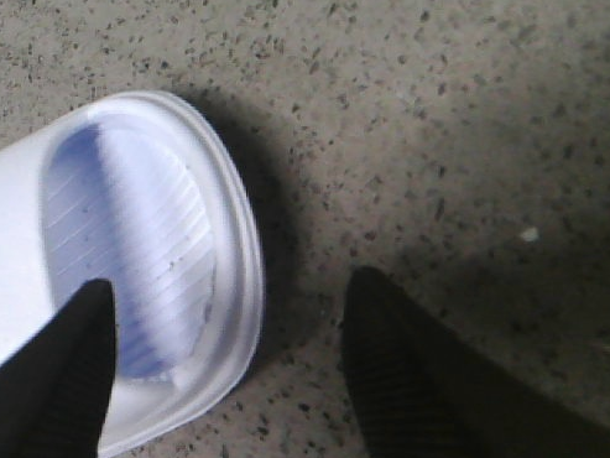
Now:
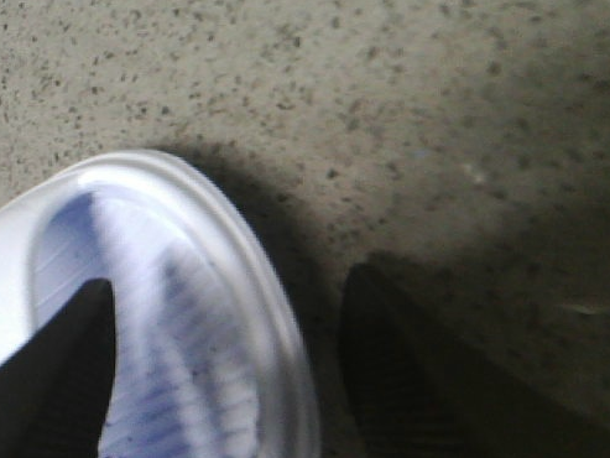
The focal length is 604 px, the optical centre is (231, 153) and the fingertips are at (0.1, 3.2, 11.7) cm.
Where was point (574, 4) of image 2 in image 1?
out of view
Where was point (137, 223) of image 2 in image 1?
[135, 147]
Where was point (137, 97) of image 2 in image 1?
[142, 54]
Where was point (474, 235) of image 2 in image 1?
[400, 148]
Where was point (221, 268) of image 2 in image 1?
[201, 182]
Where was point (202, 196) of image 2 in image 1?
[192, 124]
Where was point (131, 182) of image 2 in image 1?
[132, 111]
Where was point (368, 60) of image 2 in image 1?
[329, 14]
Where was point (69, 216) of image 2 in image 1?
[78, 148]
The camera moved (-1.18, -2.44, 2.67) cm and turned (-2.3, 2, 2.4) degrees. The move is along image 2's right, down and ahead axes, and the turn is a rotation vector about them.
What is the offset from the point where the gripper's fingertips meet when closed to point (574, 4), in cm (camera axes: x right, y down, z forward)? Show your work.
In image 1: out of view, so can't triangulate
Depth by eye ≈ 11.5 cm
Right of the camera = (x - centre x) × depth / focal length = (574 - 231) × 11.5 / 604 = 6.5 cm
Down from the camera = (y - centre y) × depth / focal length = (4 - 153) × 11.5 / 604 = -2.8 cm
From the fingertips = (right, down, depth) - fingertips = (6.5, -2.8, 11.5) - (0.1, 3.2, 11.7) = (6.4, -6.0, -0.2) cm
Would closing now pinch that exact spot? no
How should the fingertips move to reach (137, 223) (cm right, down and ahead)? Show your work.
In image 1: (135, 147)
Lens distortion: small
Without the rotation = (135, 147) rotated by (2.3, -2, -2.4) degrees = (112, 127)
Disparity in y = 127 - 223 = -96 px
Pixels from centre = 127 - 153 = -26 px
Depth = (focal length × move down - pixels from centre × move ahead) / disparity = (604 × (-2.44) - (-26) × 2.67) / (-96) = (-1473.76 - (-69.42)) / (-96) = -1404.34 / (-96) = 14.6 cm
Right of the camera = (x - centre x) × depth / focal length = (137 - 231) × 14.6 / 604 = -2.3 cm
Down from the camera = (y - centre y) × depth / focal length = (223 - 153) × 14.6 / 604 = 1.7 cm
From the fingertips = (right, down, depth) - fingertips = (-2.3, 1.7, 14.6) - (0.1, 3.2, 11.7) = (-2.4, -1.5, 2.9) cm
Would closing now pinch that exact spot? no
